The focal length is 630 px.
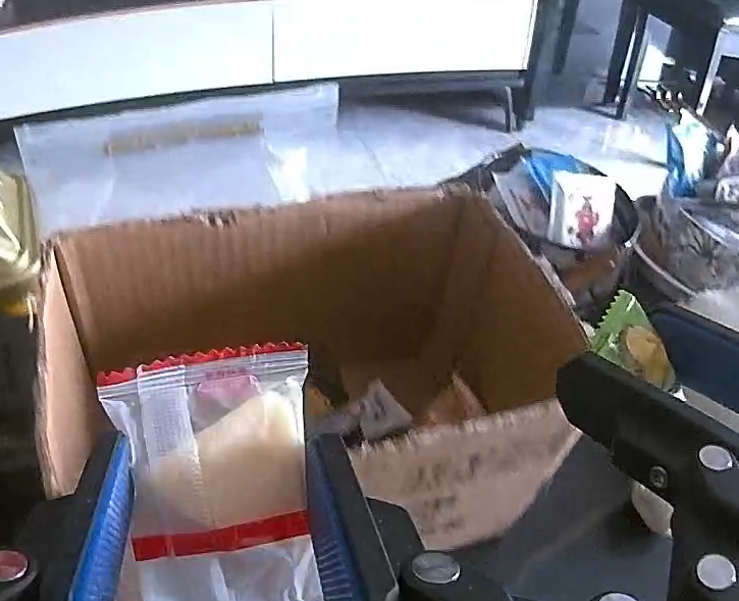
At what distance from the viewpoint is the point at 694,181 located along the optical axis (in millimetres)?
544

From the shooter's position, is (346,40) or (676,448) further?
(346,40)

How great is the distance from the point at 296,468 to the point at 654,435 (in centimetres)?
7.6

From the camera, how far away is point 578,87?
75.21 inches

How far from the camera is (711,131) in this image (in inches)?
22.22

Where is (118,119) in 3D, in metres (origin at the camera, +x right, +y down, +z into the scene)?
(-0.146, -0.109, 0.341)

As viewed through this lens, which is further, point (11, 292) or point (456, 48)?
point (456, 48)

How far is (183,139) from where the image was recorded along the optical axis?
0.363 m

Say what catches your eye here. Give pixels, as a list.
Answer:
- clear red-banded pastry packet (221,487)

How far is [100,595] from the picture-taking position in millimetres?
80

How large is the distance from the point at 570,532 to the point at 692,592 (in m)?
0.322

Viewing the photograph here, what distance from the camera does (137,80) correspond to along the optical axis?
3.918ft

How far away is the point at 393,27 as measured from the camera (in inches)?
51.86

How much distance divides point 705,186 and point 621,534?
0.340 m

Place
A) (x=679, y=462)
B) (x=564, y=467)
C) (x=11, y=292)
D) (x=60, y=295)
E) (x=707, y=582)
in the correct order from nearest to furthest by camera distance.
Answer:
(x=707, y=582) < (x=679, y=462) < (x=60, y=295) < (x=11, y=292) < (x=564, y=467)

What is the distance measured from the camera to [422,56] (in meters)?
1.397

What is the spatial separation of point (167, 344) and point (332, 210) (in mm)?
127

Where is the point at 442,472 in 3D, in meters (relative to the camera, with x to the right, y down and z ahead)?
(0.033, 0.071, 0.256)
